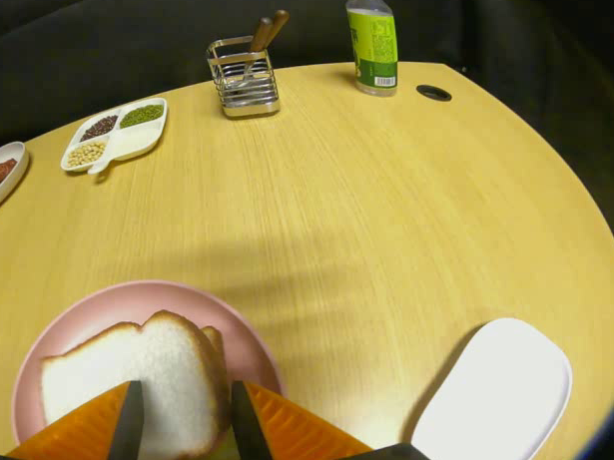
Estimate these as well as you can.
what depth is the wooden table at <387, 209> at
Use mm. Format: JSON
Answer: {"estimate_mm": 294}
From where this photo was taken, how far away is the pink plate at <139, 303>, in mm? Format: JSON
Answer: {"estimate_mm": 210}
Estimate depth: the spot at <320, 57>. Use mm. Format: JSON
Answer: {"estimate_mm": 561}
